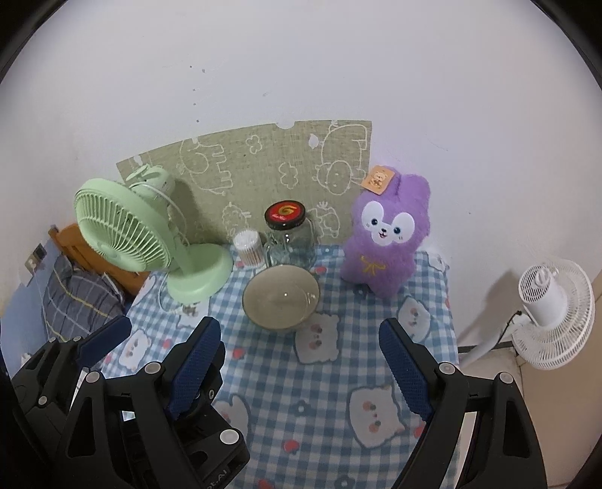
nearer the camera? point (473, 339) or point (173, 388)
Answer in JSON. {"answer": "point (173, 388)"}
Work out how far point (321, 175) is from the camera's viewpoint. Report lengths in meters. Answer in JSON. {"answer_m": 0.390}
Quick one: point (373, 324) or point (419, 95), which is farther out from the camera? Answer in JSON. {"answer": "point (373, 324)"}
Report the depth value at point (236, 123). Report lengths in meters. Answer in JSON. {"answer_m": 0.337}
